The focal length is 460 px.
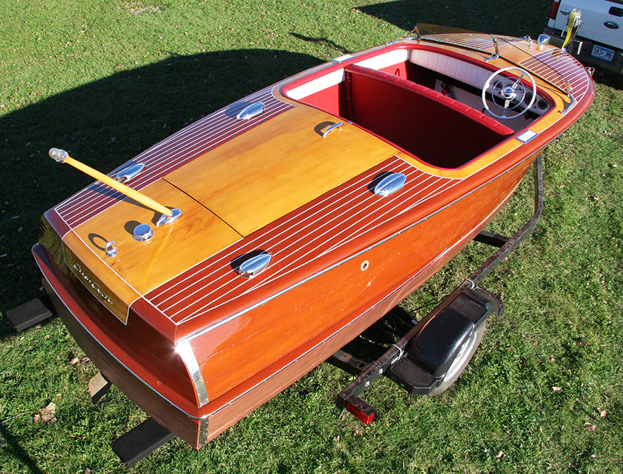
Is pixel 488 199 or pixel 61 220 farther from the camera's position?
pixel 488 199

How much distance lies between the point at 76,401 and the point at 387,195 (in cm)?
262

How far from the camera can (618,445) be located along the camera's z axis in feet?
9.90

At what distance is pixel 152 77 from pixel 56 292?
4.75 metres

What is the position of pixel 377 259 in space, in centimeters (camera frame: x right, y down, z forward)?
(42, 14, 288)

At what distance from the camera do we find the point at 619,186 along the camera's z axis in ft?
16.5

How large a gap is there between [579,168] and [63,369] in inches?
220

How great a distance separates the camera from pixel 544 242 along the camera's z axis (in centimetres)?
442

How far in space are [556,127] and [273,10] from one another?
664 centimetres

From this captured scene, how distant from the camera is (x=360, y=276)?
2844 millimetres

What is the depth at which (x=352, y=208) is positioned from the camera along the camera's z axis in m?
2.84

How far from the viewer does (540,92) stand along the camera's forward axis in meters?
4.01

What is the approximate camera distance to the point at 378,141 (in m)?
3.25

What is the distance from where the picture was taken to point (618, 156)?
5441 mm

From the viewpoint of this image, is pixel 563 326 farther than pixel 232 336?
Yes

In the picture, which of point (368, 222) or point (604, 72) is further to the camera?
point (604, 72)

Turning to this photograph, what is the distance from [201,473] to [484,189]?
2.76 meters

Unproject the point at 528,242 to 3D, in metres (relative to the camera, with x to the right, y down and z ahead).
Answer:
(2.11, 0.06, 4.44)

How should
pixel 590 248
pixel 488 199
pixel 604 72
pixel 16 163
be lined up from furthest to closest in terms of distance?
pixel 604 72, pixel 16 163, pixel 590 248, pixel 488 199

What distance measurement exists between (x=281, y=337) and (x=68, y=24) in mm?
8056

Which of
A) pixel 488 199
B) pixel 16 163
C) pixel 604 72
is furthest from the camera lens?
pixel 604 72

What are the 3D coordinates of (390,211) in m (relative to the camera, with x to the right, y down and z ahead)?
(0.50, -0.16, 2.87)

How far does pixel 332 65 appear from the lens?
14.0 feet
